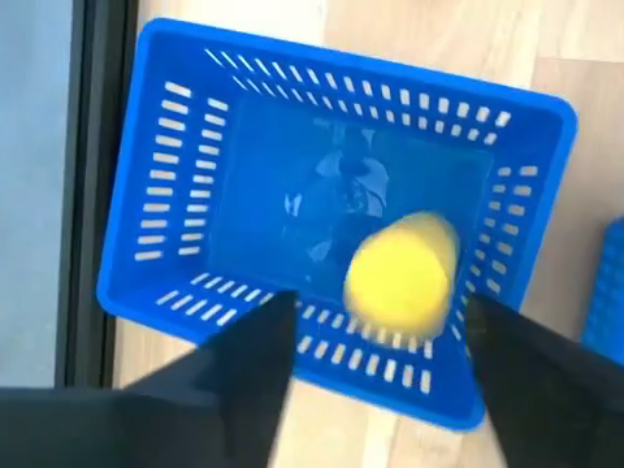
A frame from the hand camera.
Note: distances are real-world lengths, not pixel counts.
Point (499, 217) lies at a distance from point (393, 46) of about 8.5cm.
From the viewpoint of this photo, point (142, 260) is 18.3cm away.
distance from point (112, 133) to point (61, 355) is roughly 12.8cm
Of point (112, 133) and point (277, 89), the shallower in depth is point (277, 89).
